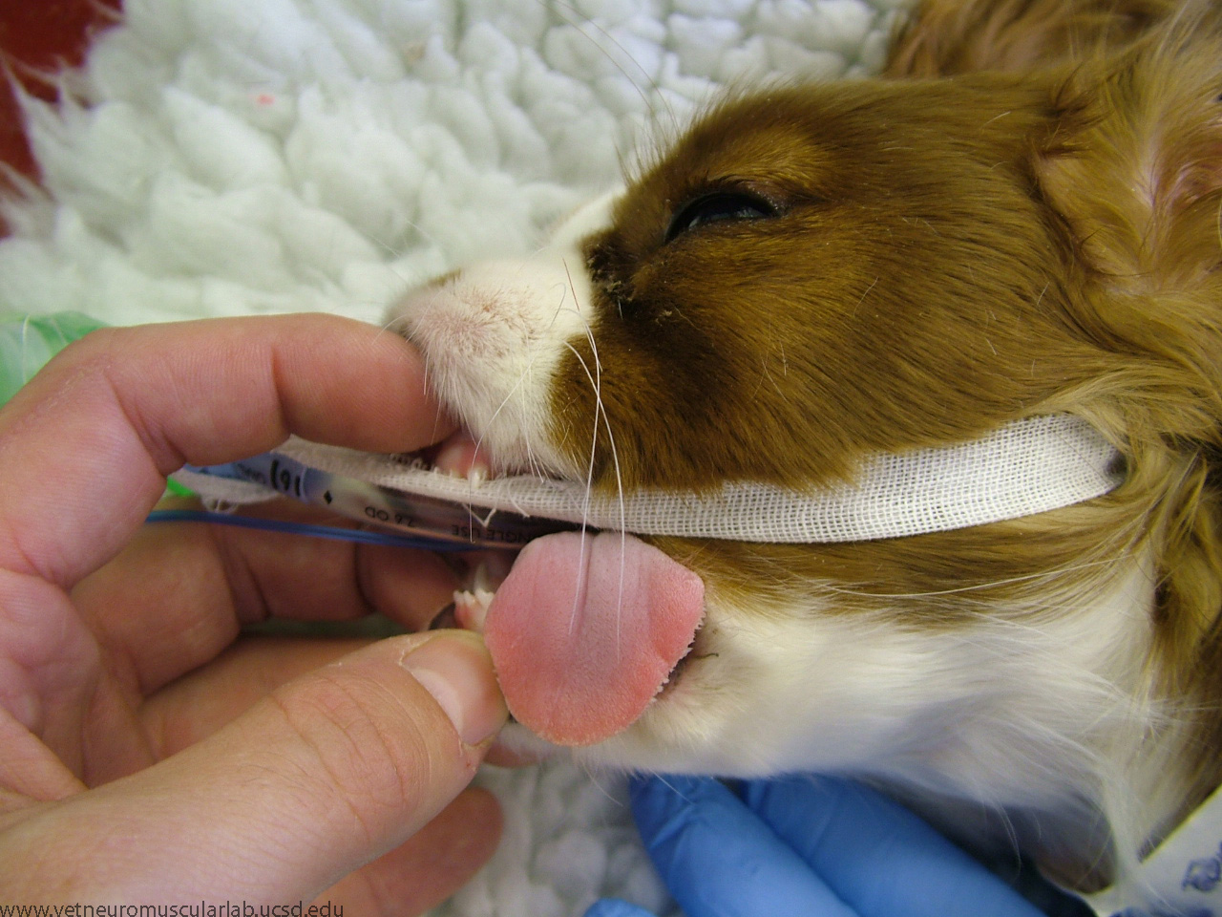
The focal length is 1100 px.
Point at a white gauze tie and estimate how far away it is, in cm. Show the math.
Position in the image: (779, 510)
Opposite edges: (192, 488), (1116, 480)
Span in the image = √((1116 - 192)² + (488 - 480)²) = 924 px
True span ≈ 14.0 cm
Distance = focal length · true span / span in the image = 1100 · 14.0 / 924 = 16.7 cm
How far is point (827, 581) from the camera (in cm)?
16.9
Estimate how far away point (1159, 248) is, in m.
0.173
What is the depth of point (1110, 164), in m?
0.174
